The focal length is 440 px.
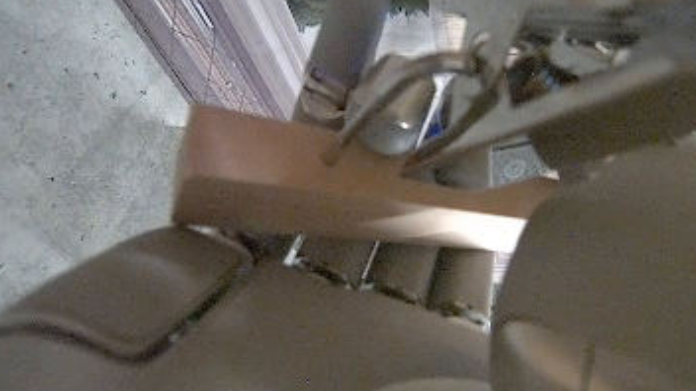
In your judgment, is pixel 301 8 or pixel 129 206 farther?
pixel 129 206

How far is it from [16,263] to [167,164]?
26.1 cm

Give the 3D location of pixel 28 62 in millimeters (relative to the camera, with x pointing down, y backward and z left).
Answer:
(-145, -575, 365)

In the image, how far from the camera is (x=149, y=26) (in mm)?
566

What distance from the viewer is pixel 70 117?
62.4 cm

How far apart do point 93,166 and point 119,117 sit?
0.078 meters

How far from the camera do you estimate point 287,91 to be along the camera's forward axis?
61.4cm

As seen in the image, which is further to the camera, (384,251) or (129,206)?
(129,206)

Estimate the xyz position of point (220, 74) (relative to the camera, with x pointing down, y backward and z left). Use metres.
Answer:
(-0.148, -0.608, 0.161)

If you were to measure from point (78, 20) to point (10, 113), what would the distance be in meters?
0.147

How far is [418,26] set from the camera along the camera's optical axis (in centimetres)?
47.2

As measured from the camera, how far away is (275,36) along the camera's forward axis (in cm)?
55.2

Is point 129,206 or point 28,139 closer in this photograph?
point 28,139

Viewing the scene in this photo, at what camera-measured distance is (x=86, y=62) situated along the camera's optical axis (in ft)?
2.104

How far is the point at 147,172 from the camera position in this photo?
743mm

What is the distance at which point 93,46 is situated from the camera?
654 millimetres

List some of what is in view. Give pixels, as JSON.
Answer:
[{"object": "stick", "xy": [347, 180]}]

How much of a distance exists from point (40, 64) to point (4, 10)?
0.059m
